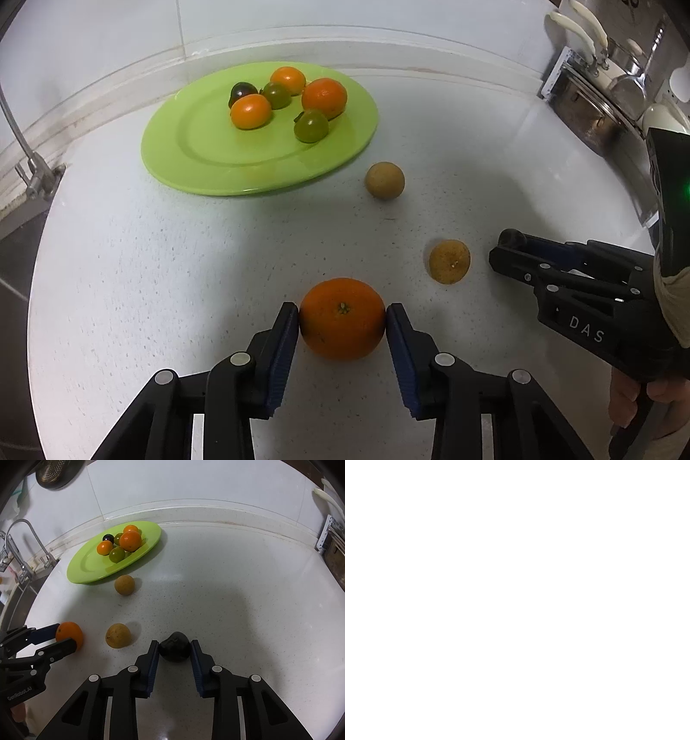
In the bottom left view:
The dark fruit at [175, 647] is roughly 2.7 cm across.
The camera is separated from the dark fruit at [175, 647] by 10.7 cm.
